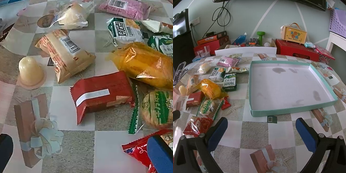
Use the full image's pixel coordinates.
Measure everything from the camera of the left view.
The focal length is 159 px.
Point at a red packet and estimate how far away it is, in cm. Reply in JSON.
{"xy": [101, 92], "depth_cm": 19.3}
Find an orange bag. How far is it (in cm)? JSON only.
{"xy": [148, 65], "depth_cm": 18.5}
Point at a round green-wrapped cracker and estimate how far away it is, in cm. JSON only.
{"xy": [160, 109], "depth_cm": 17.6}
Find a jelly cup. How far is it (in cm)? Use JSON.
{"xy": [30, 70], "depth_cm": 21.9}
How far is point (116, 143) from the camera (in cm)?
18.1
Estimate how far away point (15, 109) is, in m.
0.217
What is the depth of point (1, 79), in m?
0.233
